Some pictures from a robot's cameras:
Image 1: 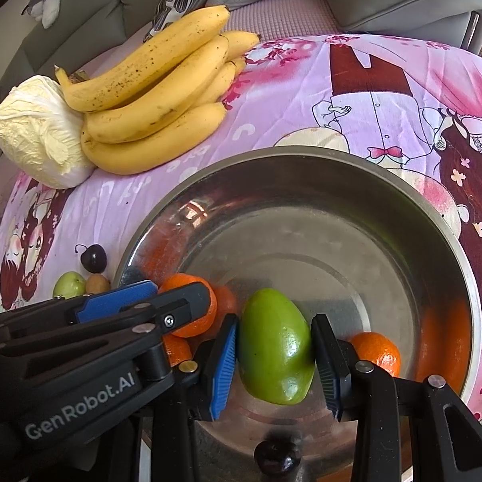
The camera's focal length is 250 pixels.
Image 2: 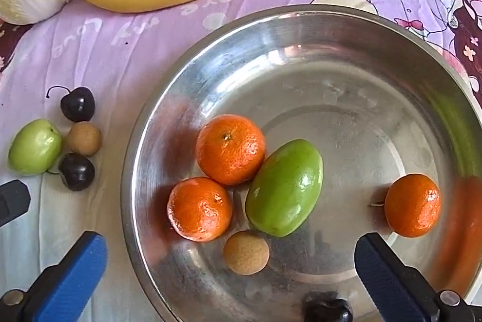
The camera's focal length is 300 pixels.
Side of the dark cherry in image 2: right.
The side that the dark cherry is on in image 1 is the left.
